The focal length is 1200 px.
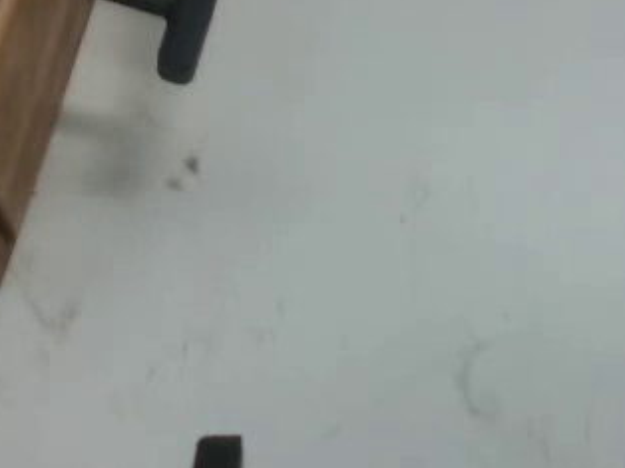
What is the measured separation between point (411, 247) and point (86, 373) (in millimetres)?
140

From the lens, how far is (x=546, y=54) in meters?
0.537

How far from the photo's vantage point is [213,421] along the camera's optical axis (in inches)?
18.37

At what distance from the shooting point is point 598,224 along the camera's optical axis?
506 millimetres

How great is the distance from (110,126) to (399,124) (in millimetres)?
122

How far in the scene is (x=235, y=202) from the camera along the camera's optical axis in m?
0.495

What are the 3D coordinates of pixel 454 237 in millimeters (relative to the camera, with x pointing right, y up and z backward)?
(59, -2, -498)

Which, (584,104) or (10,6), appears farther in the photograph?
(584,104)

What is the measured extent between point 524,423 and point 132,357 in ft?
0.514

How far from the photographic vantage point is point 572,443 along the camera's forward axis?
0.474 metres

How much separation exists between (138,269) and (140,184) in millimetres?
37

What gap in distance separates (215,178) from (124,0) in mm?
83

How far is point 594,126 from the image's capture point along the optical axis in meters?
0.523

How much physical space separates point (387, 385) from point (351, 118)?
0.386 ft

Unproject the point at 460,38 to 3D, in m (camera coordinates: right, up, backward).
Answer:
(0.066, 0.086, -0.535)

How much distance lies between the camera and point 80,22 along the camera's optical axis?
503 millimetres

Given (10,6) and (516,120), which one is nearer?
(10,6)

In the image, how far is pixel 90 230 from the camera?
48.7 centimetres

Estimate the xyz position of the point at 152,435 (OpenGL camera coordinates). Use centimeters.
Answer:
(-6.2, -7.8, -46.3)

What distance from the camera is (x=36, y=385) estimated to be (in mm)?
466
